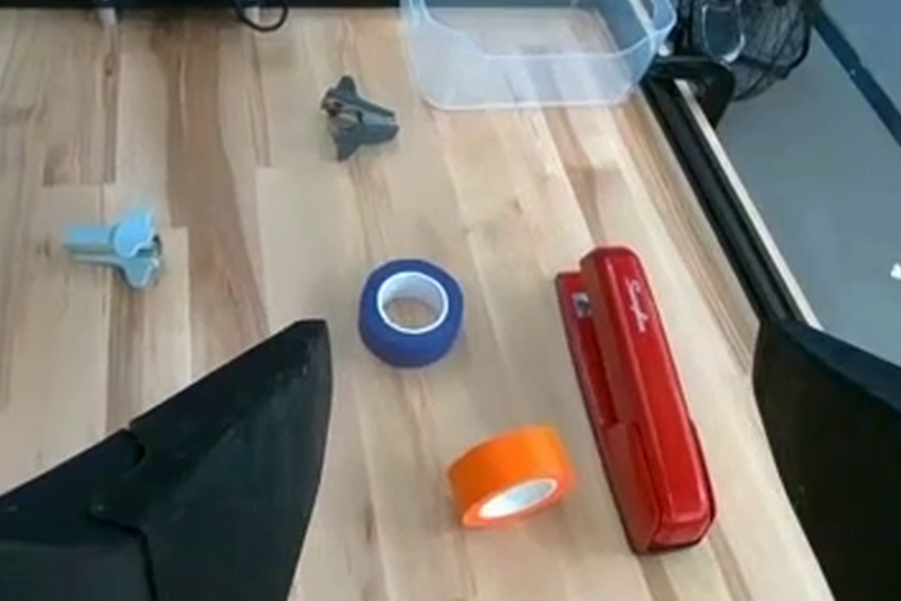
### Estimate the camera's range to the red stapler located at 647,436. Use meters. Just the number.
0.438

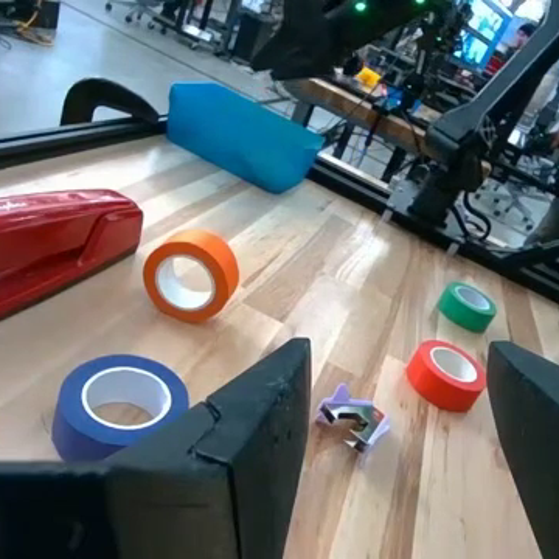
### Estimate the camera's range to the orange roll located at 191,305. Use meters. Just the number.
0.362

